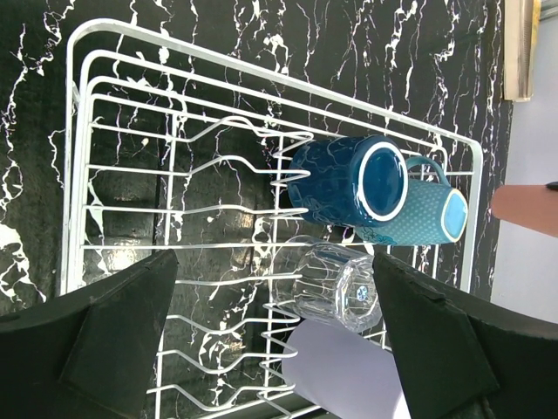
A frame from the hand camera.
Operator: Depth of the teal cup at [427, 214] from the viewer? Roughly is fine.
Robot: 34 cm
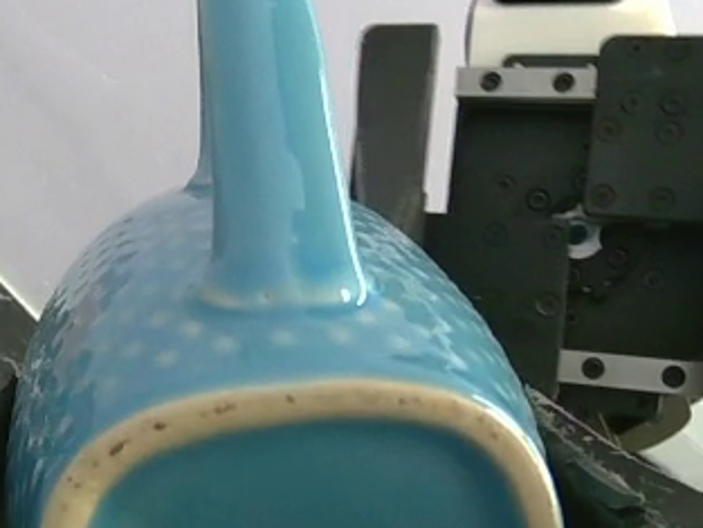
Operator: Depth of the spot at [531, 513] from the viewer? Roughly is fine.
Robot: 8 cm
